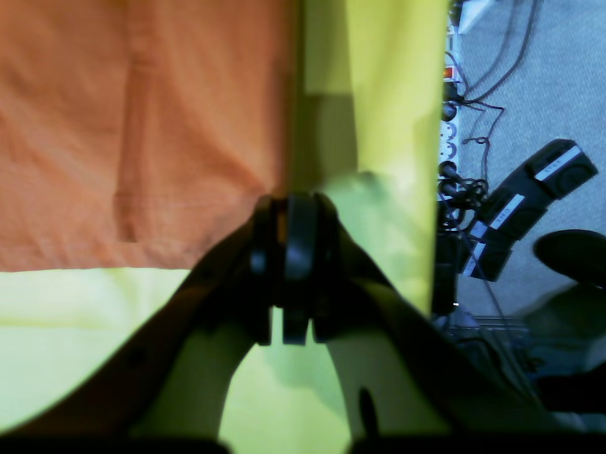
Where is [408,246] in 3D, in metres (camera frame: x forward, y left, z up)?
(0.199, -0.060, -0.011)

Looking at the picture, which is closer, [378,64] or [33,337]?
[378,64]

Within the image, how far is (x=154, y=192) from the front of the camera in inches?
7.37

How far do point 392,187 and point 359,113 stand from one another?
0.043 m

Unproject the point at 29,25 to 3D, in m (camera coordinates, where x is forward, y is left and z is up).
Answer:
(0.171, 0.142, 0.105)

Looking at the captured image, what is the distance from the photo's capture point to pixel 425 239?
0.198 meters

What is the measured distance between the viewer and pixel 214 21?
0.158m

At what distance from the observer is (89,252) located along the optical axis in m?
0.203

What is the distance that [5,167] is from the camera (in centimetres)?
19.1

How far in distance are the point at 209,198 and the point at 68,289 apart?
138mm

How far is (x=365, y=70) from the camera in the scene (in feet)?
0.558

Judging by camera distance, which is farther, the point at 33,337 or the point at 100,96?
the point at 33,337

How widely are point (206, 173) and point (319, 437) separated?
0.198m

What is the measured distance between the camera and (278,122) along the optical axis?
16.5 cm

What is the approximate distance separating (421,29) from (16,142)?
22.3 centimetres

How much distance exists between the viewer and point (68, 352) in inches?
9.80

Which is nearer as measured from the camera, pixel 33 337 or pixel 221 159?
pixel 221 159

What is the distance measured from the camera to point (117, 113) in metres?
0.179

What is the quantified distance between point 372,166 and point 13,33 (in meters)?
0.201

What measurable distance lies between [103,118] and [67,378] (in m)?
0.207

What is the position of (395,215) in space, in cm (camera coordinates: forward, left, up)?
(19.3, -5.1, 0.6)
